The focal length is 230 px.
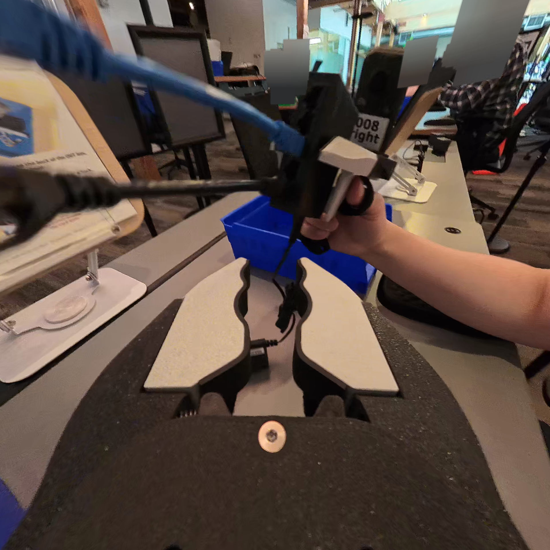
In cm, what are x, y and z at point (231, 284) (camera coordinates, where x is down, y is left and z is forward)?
(0.4, 1.9, 10.3)

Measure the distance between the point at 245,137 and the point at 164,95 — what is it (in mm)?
467

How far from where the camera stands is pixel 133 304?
1.413ft

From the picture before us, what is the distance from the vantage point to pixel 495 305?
0.914 feet

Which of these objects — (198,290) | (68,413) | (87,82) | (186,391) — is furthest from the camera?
(87,82)

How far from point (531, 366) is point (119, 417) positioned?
1.08 meters

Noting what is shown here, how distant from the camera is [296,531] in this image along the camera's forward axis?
38 mm

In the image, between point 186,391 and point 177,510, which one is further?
point 186,391

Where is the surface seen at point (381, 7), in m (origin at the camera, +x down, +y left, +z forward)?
(-5.371, -2.129, 4.629)

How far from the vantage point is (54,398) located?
29.8 centimetres

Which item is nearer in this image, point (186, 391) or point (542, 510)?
point (186, 391)

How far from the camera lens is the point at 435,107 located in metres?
1.94

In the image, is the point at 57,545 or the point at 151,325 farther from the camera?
the point at 151,325

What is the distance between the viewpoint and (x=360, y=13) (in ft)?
14.65

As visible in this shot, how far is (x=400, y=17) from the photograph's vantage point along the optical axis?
15.135ft

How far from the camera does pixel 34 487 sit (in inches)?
9.07

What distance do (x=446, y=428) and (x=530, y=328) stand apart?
0.34 meters

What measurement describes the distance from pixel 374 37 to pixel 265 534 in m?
7.46

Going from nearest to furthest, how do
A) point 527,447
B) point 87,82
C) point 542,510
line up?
point 542,510
point 527,447
point 87,82

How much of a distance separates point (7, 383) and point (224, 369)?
45.1 cm

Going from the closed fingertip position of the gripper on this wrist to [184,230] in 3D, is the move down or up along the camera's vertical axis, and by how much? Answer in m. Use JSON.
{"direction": "up", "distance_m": 0.117}

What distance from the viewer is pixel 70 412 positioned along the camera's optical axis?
0.28 meters

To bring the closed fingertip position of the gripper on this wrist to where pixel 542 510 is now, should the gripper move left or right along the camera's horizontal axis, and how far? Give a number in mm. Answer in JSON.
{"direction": "right", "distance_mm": 235}

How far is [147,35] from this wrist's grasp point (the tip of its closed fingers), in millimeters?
935

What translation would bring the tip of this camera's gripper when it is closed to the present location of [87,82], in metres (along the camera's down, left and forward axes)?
(-0.632, 0.623, 0.622)

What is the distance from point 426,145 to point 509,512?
1578 millimetres

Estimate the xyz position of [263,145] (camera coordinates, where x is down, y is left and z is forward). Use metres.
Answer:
(-0.711, 0.060, 1.262)
